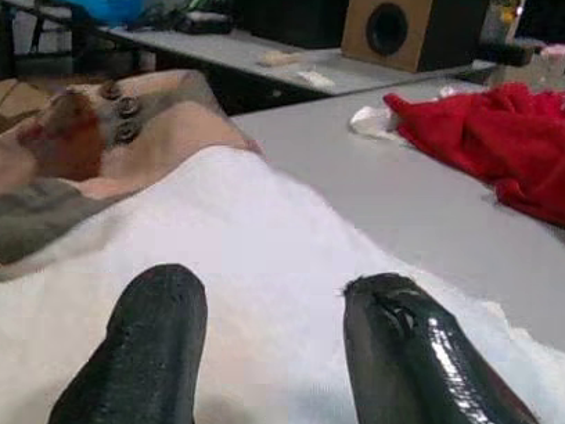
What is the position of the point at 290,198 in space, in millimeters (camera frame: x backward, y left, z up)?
(-236, -3, 5)

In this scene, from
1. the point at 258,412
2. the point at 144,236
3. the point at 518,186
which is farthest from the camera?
the point at 518,186

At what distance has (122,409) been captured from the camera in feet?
0.199

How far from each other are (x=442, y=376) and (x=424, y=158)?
28.41 inches

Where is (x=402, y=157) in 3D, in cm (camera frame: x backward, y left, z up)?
(-76.1, -15.4, 7.0)

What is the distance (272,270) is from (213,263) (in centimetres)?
2.1

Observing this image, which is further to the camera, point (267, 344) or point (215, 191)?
point (215, 191)

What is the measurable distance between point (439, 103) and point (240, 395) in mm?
763

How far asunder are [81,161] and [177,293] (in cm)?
17.6

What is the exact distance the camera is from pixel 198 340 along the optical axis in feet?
0.277

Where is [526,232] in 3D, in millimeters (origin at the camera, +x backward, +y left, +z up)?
(-598, -246, -22)

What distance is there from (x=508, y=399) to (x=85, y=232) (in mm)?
155

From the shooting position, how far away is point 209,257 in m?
0.186

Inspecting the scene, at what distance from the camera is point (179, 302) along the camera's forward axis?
0.274ft

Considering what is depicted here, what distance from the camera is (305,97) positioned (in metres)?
1.071

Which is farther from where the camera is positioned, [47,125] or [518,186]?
[518,186]

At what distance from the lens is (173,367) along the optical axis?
6.9 centimetres

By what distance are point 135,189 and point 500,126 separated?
0.626m

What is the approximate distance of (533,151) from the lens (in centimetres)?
67.7

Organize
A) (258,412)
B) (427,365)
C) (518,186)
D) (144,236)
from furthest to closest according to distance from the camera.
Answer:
1. (518,186)
2. (144,236)
3. (258,412)
4. (427,365)

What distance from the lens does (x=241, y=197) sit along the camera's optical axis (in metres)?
0.219

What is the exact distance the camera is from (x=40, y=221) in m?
0.190

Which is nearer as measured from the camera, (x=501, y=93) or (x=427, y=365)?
(x=427, y=365)
